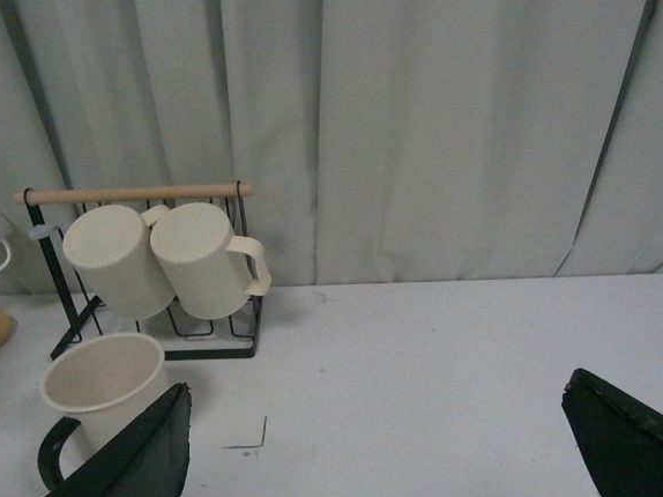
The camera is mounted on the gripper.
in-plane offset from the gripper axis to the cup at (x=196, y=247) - 121 millimeters to the left, then 109 millimeters down.
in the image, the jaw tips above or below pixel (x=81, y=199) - Below.
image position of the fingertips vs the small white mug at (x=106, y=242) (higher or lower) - Lower.
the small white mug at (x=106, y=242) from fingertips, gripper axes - 204 millimeters to the left, then 106 millimeters down, then 301 millimeters forward.
